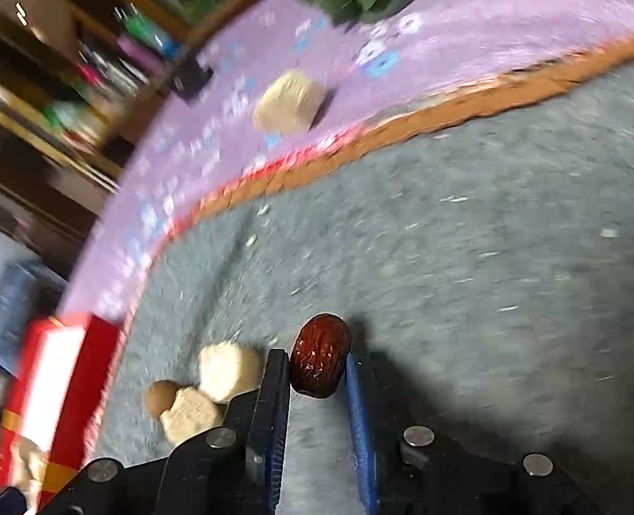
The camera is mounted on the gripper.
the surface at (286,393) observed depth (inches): 4
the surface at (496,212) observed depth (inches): 5
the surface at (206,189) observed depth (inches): 12
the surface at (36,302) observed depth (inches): 124
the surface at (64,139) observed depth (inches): 71
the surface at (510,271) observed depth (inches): 4
